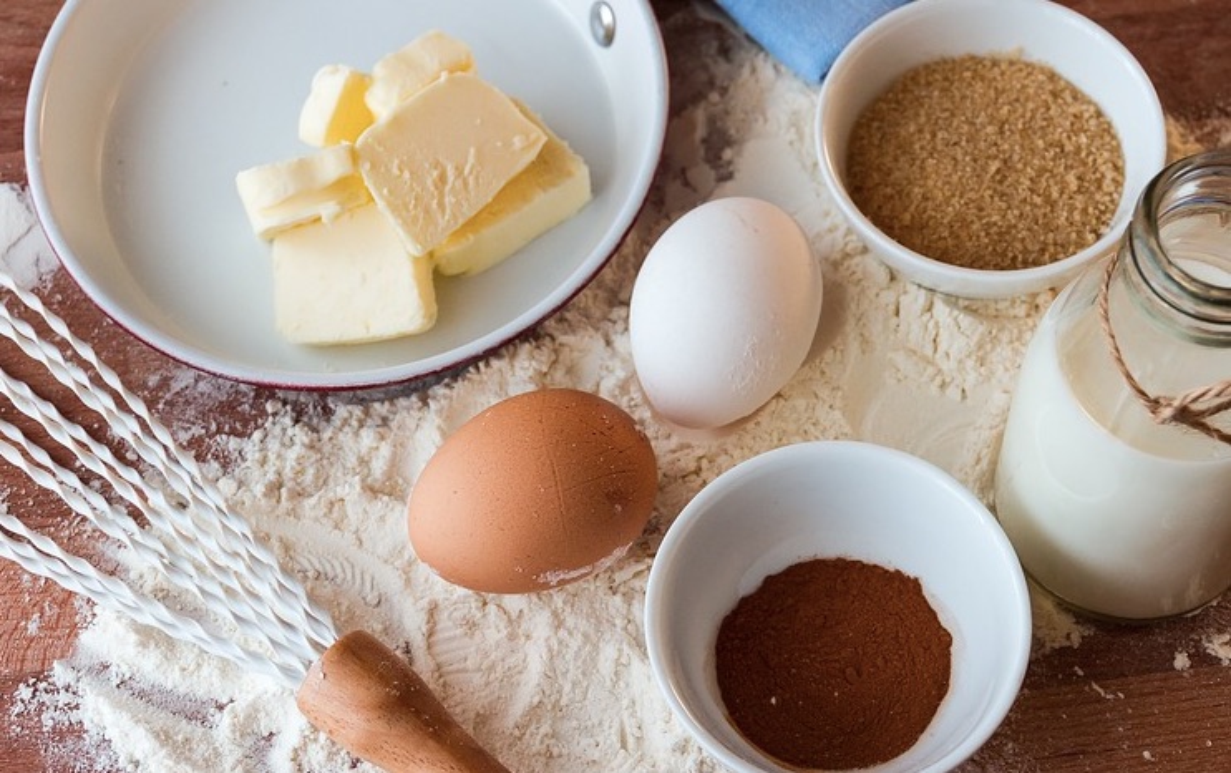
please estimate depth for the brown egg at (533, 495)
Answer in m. 0.420
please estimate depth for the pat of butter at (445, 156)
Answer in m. 0.476
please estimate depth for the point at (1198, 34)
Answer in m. 0.508
